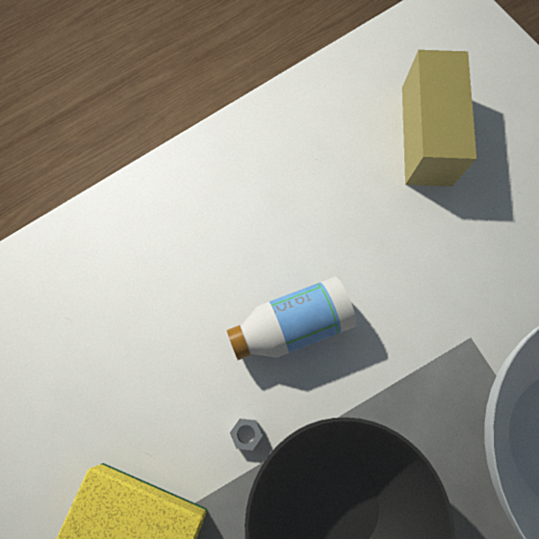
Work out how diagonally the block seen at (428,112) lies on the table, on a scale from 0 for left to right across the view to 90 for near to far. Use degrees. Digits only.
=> 88
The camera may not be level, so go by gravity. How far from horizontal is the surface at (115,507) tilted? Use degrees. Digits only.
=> 0
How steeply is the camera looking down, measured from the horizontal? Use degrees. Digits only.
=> 75
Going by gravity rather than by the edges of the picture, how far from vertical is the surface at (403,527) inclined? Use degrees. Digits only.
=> 44
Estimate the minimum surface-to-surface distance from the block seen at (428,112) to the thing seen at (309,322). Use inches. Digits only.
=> 5
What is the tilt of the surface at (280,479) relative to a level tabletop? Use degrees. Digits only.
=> 48
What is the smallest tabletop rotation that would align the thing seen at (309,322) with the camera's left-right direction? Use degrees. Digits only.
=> 21
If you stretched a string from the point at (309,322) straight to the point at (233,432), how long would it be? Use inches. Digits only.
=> 5
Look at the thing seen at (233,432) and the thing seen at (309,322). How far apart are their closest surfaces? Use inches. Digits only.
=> 2
